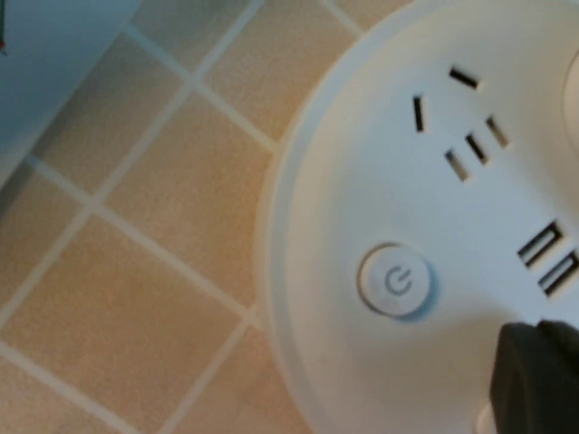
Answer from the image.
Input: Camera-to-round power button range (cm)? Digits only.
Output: 11.4
